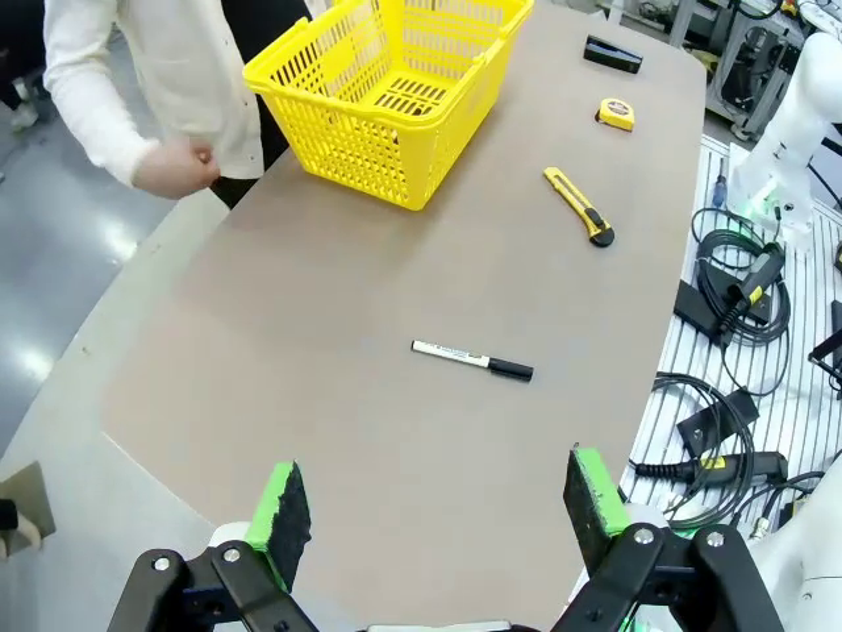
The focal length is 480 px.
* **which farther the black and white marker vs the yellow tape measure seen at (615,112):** yellow tape measure
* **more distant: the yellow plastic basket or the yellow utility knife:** yellow plastic basket
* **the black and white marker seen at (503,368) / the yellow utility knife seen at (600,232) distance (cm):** 23.6
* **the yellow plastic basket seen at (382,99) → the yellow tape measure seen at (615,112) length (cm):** 38.4
